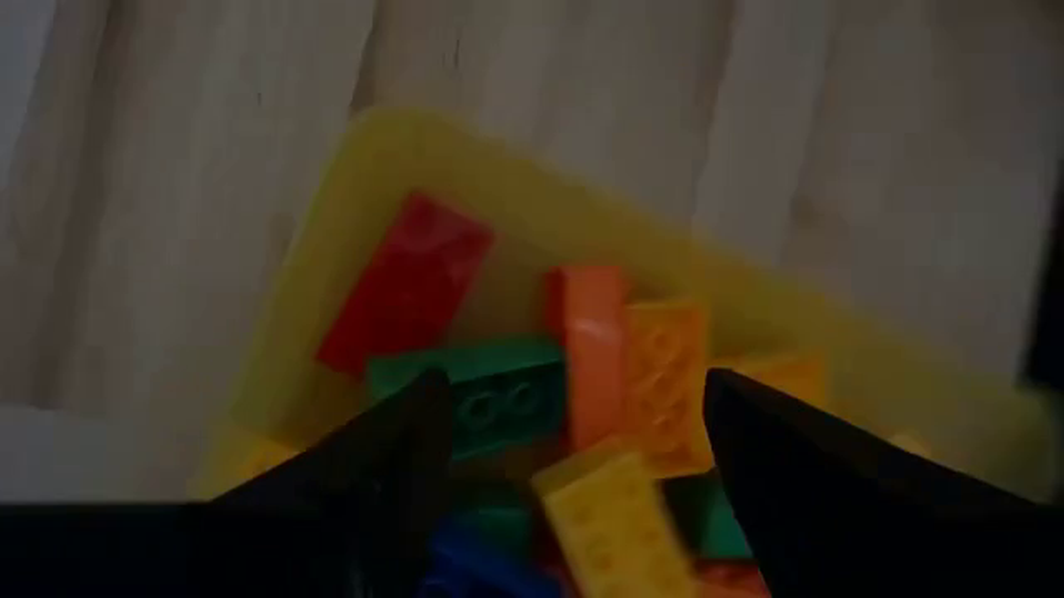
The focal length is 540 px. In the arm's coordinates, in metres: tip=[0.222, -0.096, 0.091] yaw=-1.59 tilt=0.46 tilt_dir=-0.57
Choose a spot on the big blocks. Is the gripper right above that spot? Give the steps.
Big blocks: at (572, 407)
Spot straight below the gripper: (518, 372)
Error right in the image: about 0.017 m
Error up in the image: about -0.012 m
Image right, in the arm's axes = (cos(yaw), sin(yaw)) = (cos(-1.59), sin(-1.59)) = (-0.019, -1.000)
Image up, in the arm's axes = (-sin(yaw), cos(yaw)) = (1.000, -0.019)
Move = error right * image right + error up * image up = 0.017 * (-0.019, -1.000) + (-0.012) * (1.000, -0.019) = (-0.012, -0.017) m
New position = tip + move = (0.222, -0.096) + (-0.012, -0.017) = (0.210, -0.113) m
Distance to move = sqrt((-0.012)^2 + (-0.017)^2) = 0.021 m
Lined up (within 0.02 m)? 0.021 >= 0.02, so no
